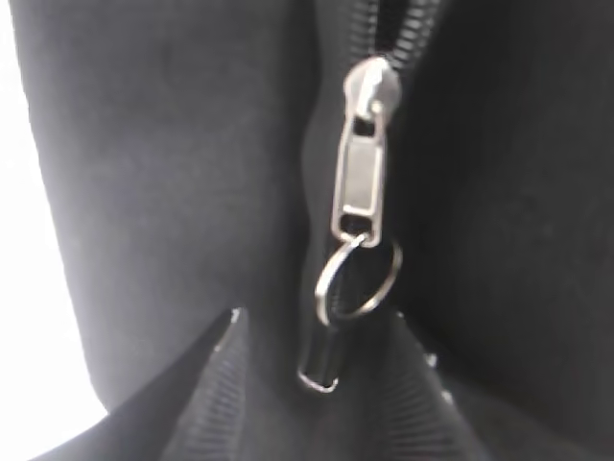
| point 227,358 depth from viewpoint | 10 cm |
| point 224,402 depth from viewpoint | 9 cm |
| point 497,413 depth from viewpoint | 7 cm |
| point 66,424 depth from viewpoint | 17 cm |
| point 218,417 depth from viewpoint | 9 cm |
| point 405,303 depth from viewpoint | 11 cm |
